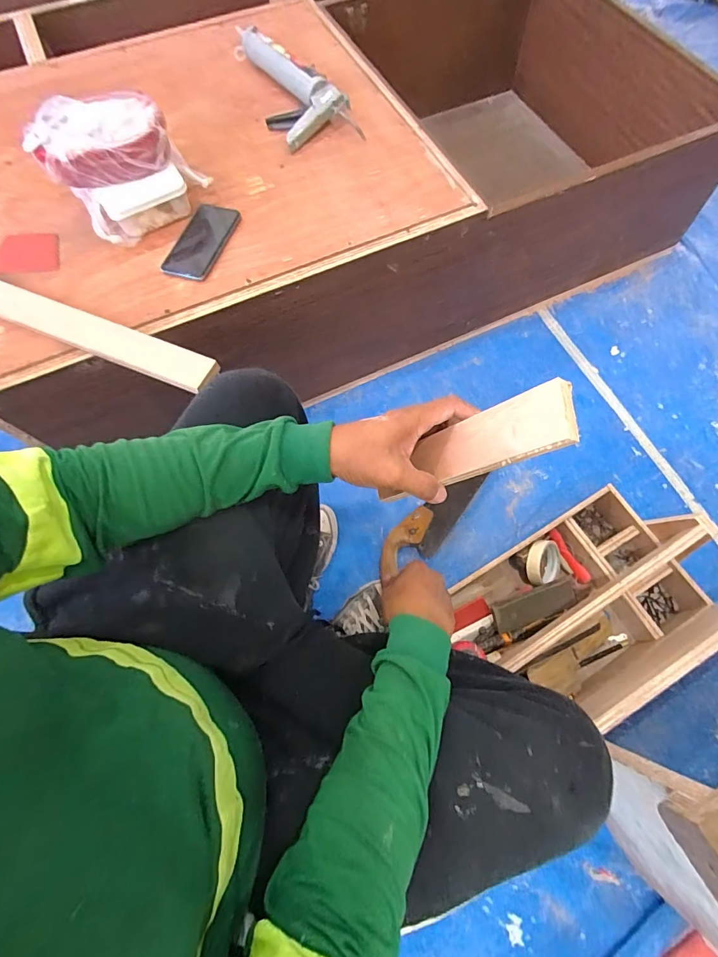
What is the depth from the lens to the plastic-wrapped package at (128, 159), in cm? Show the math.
Edges: (55, 95), (166, 225)
Physical span across the view: about 27.5 cm
Apparent span = sqrt((166 - 55)^2 + (225 - 95)^2) = 171 px
Focal length: about 430 px
Distance = focal length * physical span / apparent span = 430 * 27.5 / 171 = 69.2 cm
